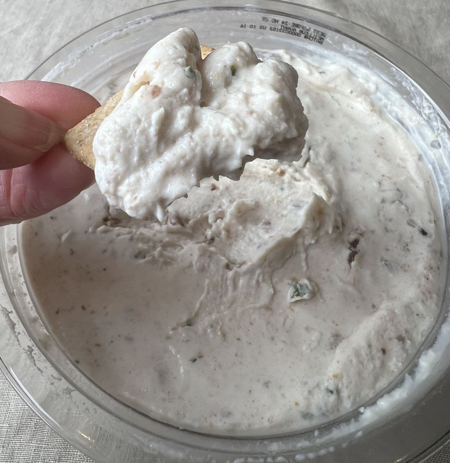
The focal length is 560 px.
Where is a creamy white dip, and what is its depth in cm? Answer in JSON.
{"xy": [252, 272], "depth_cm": 15.5}
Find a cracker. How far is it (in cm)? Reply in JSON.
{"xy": [92, 125], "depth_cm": 13.2}
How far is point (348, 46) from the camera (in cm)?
18.2
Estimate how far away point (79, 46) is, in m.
0.18
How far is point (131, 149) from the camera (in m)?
0.12
